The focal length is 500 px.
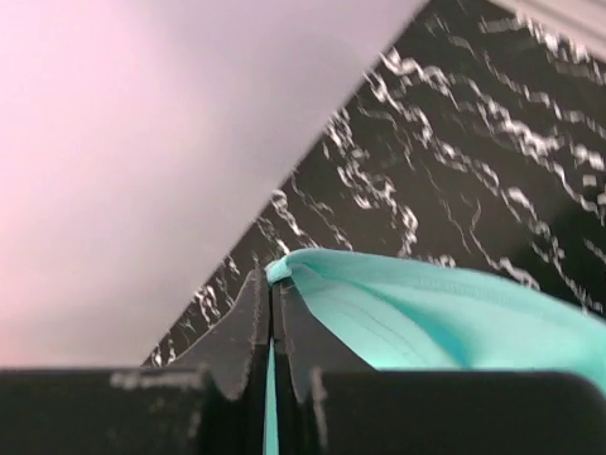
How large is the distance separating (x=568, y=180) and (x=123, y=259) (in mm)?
566

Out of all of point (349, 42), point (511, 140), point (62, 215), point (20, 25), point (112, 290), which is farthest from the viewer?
point (112, 290)

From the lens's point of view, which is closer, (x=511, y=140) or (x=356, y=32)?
(x=511, y=140)

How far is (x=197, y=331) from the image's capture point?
0.817 meters

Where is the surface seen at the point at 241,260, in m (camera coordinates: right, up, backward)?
(-0.097, -0.053, -0.781)

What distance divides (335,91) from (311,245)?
0.216 metres

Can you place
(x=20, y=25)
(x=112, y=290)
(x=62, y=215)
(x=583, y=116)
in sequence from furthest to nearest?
(x=112, y=290)
(x=62, y=215)
(x=583, y=116)
(x=20, y=25)

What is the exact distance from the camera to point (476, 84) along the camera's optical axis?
1.891 ft

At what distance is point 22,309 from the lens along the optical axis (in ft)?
2.193

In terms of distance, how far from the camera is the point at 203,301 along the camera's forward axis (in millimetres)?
824

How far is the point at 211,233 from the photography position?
0.758 m

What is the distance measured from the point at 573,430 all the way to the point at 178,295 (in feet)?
2.708

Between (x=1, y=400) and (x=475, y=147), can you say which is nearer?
(x=1, y=400)

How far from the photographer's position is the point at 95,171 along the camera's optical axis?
22.79 inches

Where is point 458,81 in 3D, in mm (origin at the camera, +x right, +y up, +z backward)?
(184, 173, -592)

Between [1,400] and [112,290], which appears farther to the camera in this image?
[112,290]

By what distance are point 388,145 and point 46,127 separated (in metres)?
0.406

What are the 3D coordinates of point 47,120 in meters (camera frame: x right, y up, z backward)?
(-0.272, 0.114, -0.508)

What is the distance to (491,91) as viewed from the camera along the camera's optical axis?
56.3 centimetres

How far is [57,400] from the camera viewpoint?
0.032 m

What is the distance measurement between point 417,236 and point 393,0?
0.996ft

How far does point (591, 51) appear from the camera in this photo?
0.502m

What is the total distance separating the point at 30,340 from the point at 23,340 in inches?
0.42
